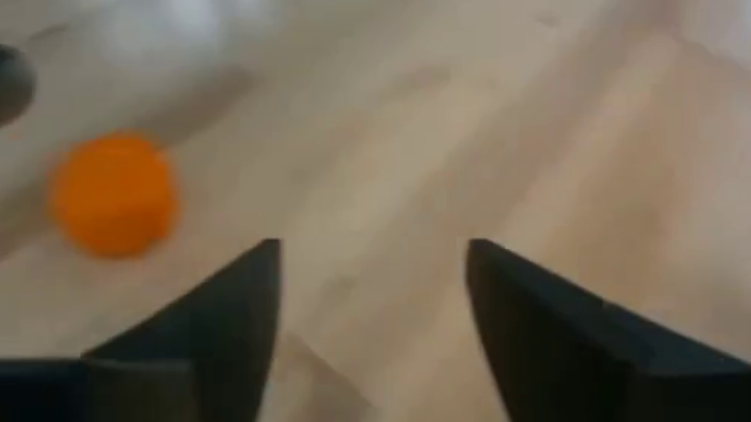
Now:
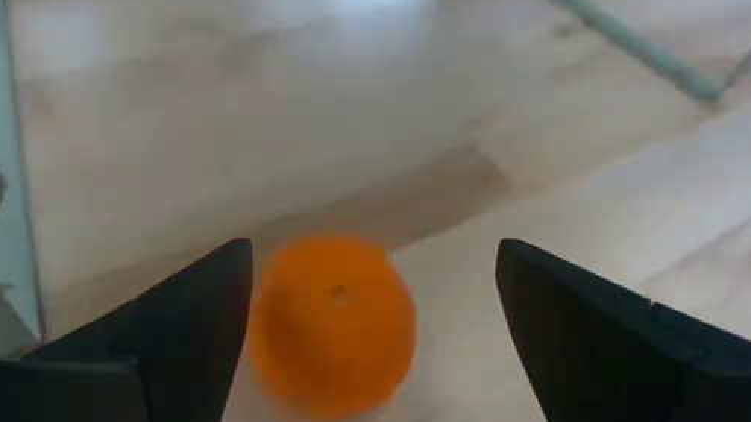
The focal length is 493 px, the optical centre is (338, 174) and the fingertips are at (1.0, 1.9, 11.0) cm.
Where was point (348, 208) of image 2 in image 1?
[129, 133]
